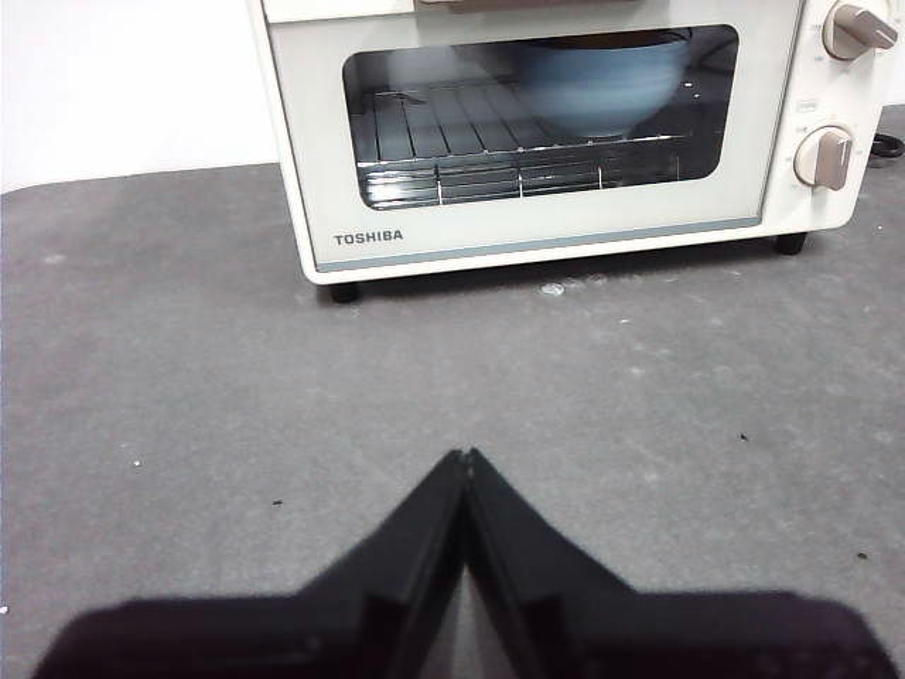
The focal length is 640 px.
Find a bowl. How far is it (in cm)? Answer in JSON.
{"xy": [596, 85], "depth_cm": 35.8}
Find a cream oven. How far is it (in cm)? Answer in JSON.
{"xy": [743, 106], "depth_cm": 37.3}
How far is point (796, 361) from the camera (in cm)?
34.7
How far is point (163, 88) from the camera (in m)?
0.646
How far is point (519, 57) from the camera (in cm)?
34.4
